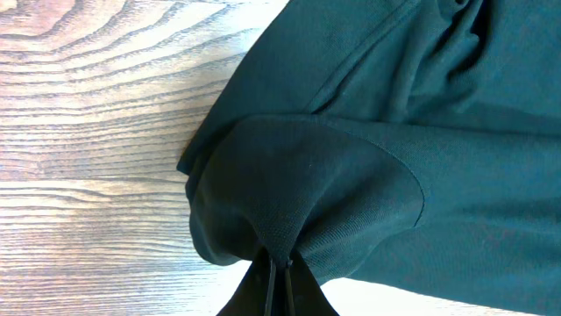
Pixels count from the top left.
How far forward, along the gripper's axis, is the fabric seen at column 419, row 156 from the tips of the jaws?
12.2 centimetres
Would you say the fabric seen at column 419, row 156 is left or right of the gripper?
right
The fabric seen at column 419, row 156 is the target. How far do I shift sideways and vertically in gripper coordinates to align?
right: 10.4 centimetres / down: 2.1 centimetres
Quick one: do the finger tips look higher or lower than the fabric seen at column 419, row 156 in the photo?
lower
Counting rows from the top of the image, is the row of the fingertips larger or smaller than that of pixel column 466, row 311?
smaller
